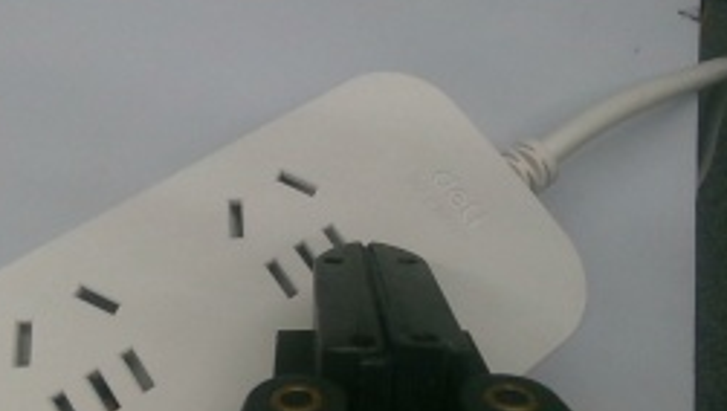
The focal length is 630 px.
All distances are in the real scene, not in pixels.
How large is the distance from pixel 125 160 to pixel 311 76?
54 millimetres

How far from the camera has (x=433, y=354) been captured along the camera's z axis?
2.95 inches

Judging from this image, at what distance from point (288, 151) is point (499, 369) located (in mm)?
58

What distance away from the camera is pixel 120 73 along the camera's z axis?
160 mm

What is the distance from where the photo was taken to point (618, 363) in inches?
6.15

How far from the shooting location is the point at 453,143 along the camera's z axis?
0.138 metres

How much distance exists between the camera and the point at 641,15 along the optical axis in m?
0.207

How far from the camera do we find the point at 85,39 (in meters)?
0.162

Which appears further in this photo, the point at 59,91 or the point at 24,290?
the point at 59,91

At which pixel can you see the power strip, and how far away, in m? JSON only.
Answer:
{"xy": [117, 345], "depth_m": 0.103}

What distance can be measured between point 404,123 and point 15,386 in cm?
9.1

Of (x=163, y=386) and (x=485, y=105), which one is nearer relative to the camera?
(x=163, y=386)

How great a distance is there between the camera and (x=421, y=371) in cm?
7.5

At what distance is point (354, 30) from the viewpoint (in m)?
0.181

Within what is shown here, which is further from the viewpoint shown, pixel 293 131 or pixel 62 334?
pixel 293 131

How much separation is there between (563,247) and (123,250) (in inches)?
3.41

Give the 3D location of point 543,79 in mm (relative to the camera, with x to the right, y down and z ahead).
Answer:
(50, -35, 188)

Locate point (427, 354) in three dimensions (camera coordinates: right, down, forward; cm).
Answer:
(0.7, 1.8, 7.5)
